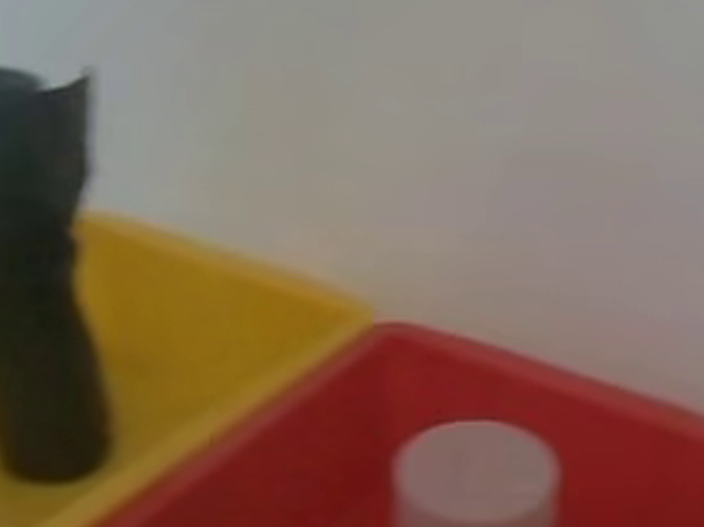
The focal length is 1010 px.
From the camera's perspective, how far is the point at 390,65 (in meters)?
0.416

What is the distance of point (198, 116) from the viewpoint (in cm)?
49.8

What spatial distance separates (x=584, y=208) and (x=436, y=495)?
148mm

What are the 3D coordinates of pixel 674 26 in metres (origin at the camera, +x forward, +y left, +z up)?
(0.343, -0.111, 0.082)

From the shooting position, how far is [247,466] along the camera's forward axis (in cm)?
36.2

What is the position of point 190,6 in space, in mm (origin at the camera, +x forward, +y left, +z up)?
(473, 69, 113)

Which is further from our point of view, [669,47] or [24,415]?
[24,415]

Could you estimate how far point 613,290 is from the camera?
1.287 ft

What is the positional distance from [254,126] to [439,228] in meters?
0.102

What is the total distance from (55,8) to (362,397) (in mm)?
263

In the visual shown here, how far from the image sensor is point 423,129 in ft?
1.370

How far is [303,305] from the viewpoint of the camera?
0.452 m

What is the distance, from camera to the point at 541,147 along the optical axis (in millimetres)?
389

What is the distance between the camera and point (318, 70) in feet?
1.443

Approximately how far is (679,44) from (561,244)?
92mm

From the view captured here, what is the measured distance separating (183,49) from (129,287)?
0.117 metres

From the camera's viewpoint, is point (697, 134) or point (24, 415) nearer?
point (697, 134)

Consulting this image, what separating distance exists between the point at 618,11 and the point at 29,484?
0.308m

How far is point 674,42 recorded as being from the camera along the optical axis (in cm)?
34.5

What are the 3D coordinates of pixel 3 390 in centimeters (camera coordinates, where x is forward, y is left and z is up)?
(42.8, 13.8, -5.2)
